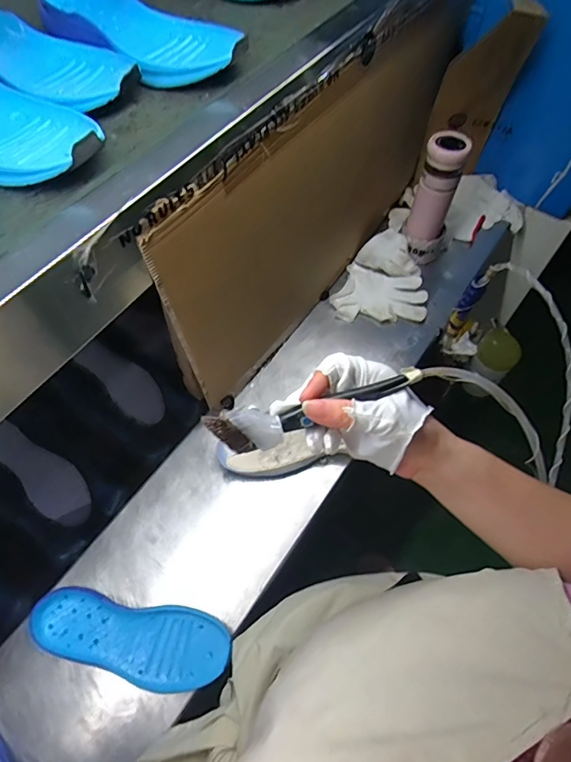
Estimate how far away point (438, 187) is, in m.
0.80
